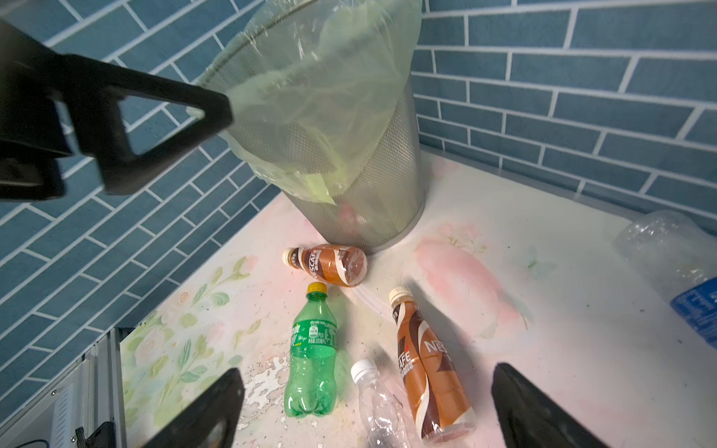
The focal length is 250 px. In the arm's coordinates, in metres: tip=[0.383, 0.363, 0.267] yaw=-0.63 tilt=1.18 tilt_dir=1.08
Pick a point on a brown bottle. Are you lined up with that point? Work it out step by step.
Brown bottle: pixel (444, 417)
Where the gripper would land if it went straight down: (429, 425)
Error right in the picture ≈ 0.014 m
Error up in the picture ≈ 0.006 m
Picture right, in the arm's axes = (cos(yaw), sin(yaw)) = (cos(-0.63), sin(-0.63)) = (0.808, -0.589)
Picture up, in the arm's axes = (-sin(yaw), cos(yaw)) = (0.589, 0.808)
Move = error right × picture right + error up × picture up = 0.014 × (0.808, -0.589) + 0.006 × (0.589, 0.808) = (0.015, -0.003) m
Goal = tip + move = (0.383, 0.363) + (0.015, -0.003) = (0.398, 0.360) m
Length of the move = √(0.015² + (-0.003)²) = 0.015 m
Lined up (within 0.02 m)? 0.015 < 0.02, so yes
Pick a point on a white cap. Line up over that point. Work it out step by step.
White cap: pixel (364, 366)
Where the gripper would land if it went straight down: (429, 425)
Error right in the picture ≈ -0.072 m
Error up in the picture ≈ 0.060 m
Picture right, in the arm's axes = (cos(yaw), sin(yaw)) = (cos(-0.63), sin(-0.63)) = (0.808, -0.589)
Picture up, in the arm's axes = (-sin(yaw), cos(yaw)) = (0.589, 0.808)
Move = error right × picture right + error up × picture up = -0.072 × (0.808, -0.589) + 0.060 × (0.589, 0.808) = (-0.023, 0.091) m
Goal = tip + move = (0.383, 0.363) + (-0.023, 0.091) = (0.360, 0.454) m
Length of the move = √((-0.023)² + 0.091²) = 0.094 m
Lined up to begin with (within 0.02 m)? 0.094 ≥ 0.02, so no
